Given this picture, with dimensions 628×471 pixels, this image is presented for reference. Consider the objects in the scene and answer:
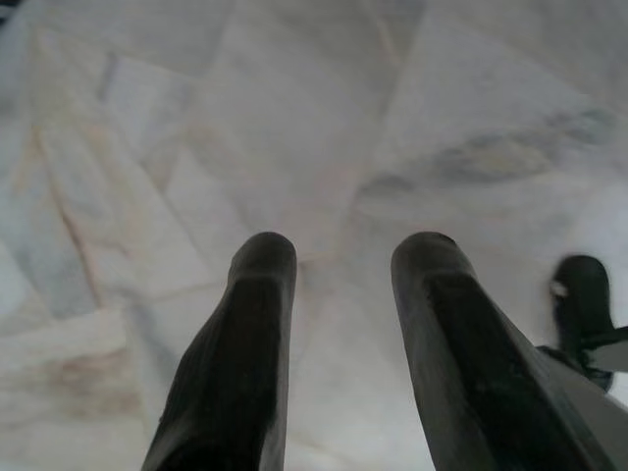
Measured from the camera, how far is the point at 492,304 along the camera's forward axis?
68mm

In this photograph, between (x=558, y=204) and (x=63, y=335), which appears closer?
(x=558, y=204)

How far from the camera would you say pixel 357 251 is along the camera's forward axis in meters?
0.606

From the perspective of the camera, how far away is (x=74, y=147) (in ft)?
2.552

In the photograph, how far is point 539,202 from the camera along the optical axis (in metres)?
0.564

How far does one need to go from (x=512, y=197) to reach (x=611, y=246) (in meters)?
0.149

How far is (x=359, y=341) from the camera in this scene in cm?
60.4

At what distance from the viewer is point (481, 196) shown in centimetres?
57.7

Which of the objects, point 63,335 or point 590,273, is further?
point 63,335

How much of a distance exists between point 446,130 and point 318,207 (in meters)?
0.223

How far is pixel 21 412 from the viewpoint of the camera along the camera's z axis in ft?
2.513

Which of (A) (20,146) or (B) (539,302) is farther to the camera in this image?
(A) (20,146)

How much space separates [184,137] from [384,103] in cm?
34.3

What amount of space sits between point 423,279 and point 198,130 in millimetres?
667

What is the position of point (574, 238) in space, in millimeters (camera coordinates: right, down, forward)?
(365, 6, 556)

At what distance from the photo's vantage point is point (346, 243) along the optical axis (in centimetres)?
60.9

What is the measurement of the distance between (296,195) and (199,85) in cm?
28.3

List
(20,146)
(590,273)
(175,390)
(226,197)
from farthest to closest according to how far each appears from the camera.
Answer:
(20,146), (226,197), (590,273), (175,390)

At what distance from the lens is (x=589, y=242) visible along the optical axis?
0.553 meters

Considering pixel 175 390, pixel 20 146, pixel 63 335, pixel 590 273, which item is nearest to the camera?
pixel 175 390

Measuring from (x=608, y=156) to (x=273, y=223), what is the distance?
1.620ft

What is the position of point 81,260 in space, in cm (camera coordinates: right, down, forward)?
(-42.7, 4.8, 71.6)

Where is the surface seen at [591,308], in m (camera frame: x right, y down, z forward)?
(0.373, 0.101, 0.532)
